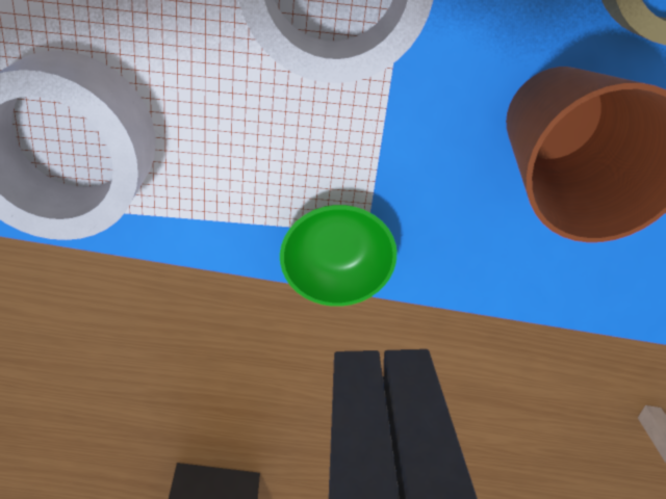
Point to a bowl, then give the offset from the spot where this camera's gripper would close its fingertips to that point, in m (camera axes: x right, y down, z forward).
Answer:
[338, 255], offset (-0.005, -0.023, 0.325)

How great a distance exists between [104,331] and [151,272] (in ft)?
0.675

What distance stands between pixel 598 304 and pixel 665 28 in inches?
8.39

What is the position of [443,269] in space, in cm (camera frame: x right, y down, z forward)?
(8.3, 1.5, 46.2)

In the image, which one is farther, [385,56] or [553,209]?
[553,209]

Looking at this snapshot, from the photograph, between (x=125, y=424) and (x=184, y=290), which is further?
(x=125, y=424)

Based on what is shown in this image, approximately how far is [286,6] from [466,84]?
0.401 ft

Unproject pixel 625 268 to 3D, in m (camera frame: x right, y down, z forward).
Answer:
(0.222, 0.015, 0.466)

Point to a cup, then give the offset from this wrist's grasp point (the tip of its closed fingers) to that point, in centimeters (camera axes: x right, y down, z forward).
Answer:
[590, 152], offset (15.9, -9.1, 28.1)

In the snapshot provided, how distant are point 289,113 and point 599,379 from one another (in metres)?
1.418

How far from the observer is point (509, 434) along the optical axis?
64.70 inches

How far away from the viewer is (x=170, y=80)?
38.4 cm

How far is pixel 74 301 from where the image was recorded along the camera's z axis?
4.563ft

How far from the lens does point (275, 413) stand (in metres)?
1.581

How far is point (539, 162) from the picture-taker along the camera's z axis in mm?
409

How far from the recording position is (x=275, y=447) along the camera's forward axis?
1.643 metres

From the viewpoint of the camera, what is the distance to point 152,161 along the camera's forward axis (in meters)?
0.405

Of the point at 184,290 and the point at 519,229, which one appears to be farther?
the point at 184,290

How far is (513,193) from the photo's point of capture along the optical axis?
1.417 feet
